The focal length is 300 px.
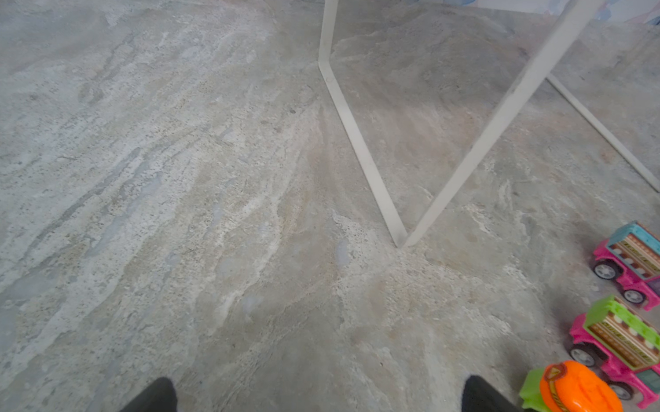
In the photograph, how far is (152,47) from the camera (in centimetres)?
28.0

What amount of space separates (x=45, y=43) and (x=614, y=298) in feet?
1.518

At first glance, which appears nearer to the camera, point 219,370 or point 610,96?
point 219,370

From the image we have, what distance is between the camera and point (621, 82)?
41.4cm

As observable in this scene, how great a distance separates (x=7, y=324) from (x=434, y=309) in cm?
23.4

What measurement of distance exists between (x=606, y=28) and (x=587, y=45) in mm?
101

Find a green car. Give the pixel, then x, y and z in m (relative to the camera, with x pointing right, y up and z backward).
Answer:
[580, 408], at (0.115, -0.087, -0.137)

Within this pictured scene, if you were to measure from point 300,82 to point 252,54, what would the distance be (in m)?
0.059

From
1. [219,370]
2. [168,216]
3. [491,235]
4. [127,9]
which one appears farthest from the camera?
[127,9]

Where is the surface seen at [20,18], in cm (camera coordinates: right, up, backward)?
(-28.4, 16.0, -26.9)

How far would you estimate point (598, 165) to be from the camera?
0.304 metres

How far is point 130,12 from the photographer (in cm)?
30.5

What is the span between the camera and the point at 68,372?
135mm

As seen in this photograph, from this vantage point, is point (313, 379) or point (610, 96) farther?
point (610, 96)

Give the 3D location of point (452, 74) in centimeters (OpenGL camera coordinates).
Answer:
(13.8, 13.9, -35.0)

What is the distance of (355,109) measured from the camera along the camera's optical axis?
0.283 m

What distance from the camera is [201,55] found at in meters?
0.287

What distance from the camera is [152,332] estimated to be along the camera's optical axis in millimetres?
151
